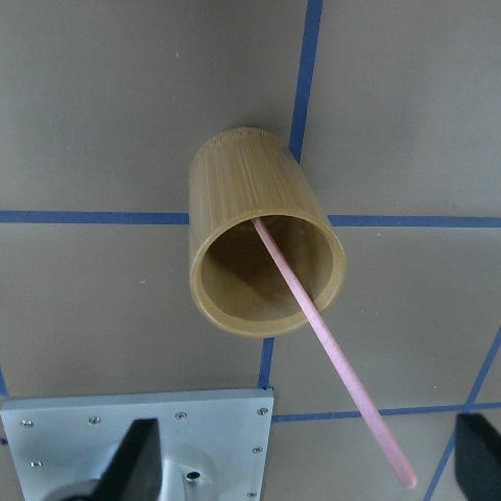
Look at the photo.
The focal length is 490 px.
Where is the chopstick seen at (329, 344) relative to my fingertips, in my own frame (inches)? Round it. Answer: 1in to the right, 0in up, 3in forward
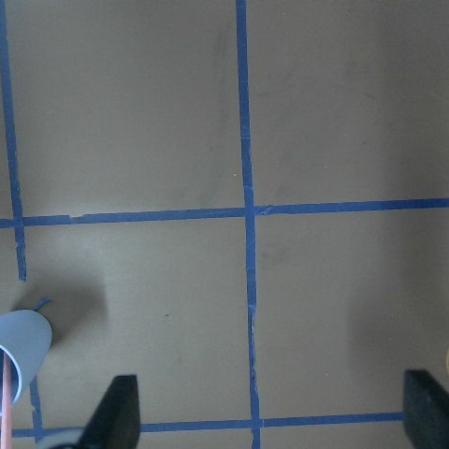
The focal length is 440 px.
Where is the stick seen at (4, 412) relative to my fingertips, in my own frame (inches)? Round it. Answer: 8in to the left, 5in down, 8in forward
